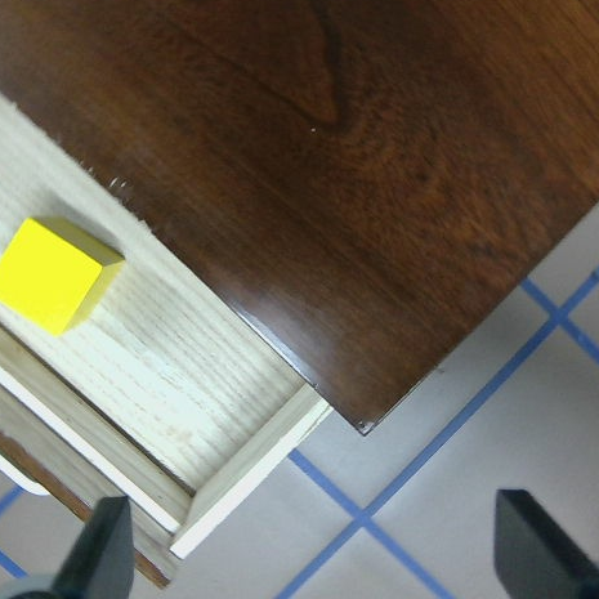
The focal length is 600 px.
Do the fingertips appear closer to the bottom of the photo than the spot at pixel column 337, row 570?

No.

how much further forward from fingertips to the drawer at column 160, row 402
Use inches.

The drawer at column 160, row 402: 9.0 inches.

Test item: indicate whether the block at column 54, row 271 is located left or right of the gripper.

It's left for the block at column 54, row 271.

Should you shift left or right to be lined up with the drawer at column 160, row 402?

Left!

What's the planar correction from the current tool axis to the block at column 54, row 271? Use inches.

The in-plane displacement from the gripper axis to the block at column 54, row 271 amounts to 5.1 inches to the left and 1.9 inches up.

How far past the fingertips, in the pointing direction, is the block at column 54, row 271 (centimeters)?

That'd be 17.6 centimeters.

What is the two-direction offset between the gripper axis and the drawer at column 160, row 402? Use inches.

Move 3.2 inches to the left and 1.6 inches down.

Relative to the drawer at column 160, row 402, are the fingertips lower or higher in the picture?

In the picture, the fingertips appear lower than the drawer at column 160, row 402.

